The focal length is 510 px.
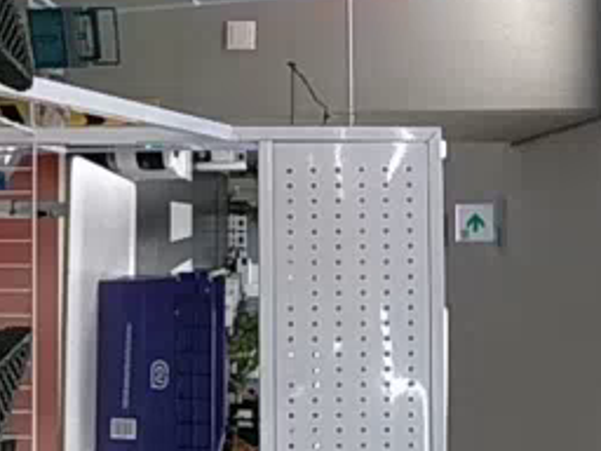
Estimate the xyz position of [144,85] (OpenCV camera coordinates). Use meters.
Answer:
(-0.703, -0.630, 2.197)

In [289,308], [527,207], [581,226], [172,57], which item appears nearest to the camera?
[289,308]

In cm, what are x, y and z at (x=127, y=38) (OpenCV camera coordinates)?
(-77.9, -84.5, 218.4)

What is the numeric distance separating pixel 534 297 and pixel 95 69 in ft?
8.27

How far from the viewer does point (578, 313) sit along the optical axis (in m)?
2.51

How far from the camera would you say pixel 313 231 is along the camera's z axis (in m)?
0.56

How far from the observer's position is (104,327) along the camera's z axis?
1.36 meters

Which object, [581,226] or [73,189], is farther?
[581,226]

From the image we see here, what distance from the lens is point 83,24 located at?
1831mm

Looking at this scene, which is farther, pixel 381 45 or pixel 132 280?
pixel 381 45

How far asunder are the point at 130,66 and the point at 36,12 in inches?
25.26

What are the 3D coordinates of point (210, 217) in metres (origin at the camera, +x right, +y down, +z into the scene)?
(-0.700, -0.064, 3.852)

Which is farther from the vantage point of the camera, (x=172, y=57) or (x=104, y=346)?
(x=172, y=57)

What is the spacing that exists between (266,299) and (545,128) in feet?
8.09

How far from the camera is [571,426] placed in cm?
257.4

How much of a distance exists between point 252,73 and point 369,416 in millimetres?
1883

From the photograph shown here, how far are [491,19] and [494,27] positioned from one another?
3.2cm

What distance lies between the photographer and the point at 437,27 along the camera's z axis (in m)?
2.24

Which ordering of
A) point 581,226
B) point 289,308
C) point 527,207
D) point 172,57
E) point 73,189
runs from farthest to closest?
1. point 527,207
2. point 581,226
3. point 172,57
4. point 73,189
5. point 289,308

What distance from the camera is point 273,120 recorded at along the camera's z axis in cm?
223.1

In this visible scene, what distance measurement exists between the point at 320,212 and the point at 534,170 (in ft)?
8.67

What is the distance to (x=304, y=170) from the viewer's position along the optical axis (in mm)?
559

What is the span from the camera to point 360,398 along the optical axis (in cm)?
56.4
